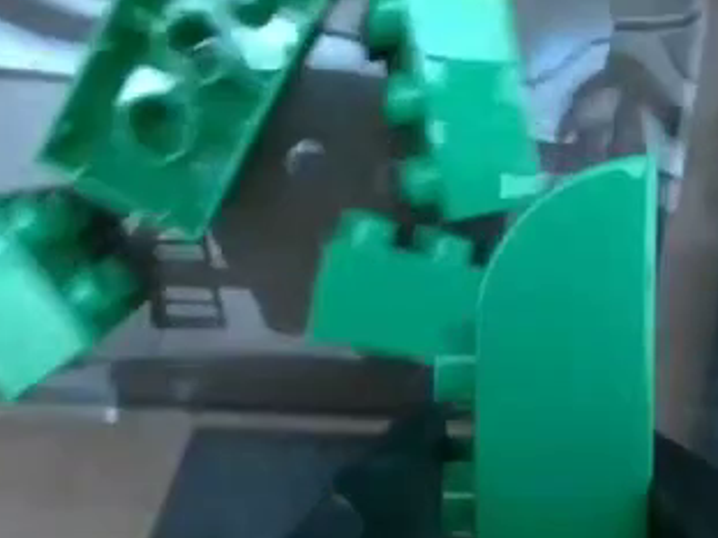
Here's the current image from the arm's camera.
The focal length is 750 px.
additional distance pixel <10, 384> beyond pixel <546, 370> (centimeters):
5.6
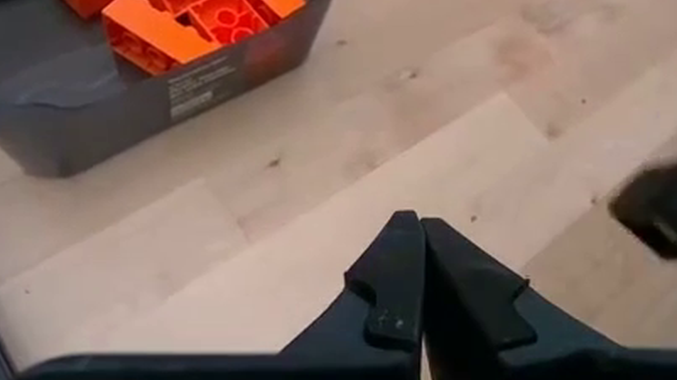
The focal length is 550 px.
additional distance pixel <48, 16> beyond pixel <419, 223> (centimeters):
22.2
